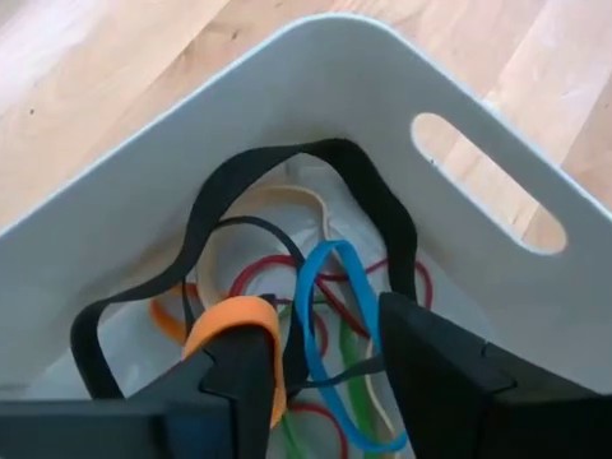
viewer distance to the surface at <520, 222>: 19 centimeters.
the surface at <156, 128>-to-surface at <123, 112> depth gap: 9 centimeters.
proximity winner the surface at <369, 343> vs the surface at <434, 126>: The surface at <369, 343>.
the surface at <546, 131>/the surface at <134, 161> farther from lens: The surface at <546, 131>.
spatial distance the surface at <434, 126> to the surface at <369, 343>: 11 centimeters.
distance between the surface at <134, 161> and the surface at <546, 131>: 19 centimeters.
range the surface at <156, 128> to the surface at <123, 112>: 11 centimeters.
